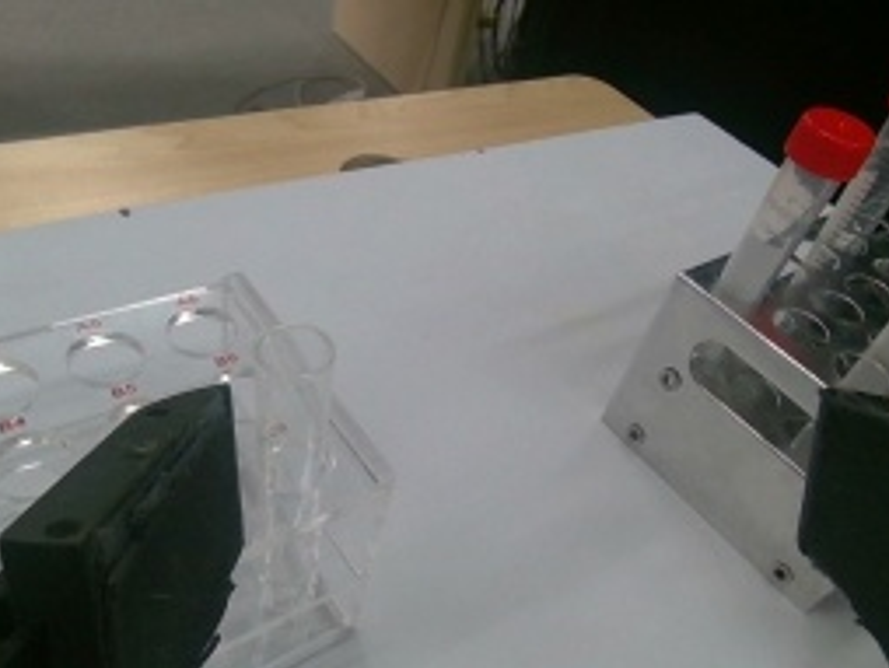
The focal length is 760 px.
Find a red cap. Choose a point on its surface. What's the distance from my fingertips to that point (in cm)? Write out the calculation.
Where the fingertips would meet: at (511, 433), depth ≈ 11.2 cm
Red cap: at (827, 145), depth ≈ 20.4 cm
Forward = object depth − fingertip depth = 20.4 − 11.2 = 9.2 cm
Right of the fingertips ≈ 9.4 cm
Down from the fingertips ≈ -7.6 cm
Total distance = √(forward² + right² + down²) = √(9.2² + 9.4² + (-7.6)²) = 15.2 cm
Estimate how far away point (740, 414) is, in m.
0.253
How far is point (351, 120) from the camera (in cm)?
46.9
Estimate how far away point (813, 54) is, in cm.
100.5
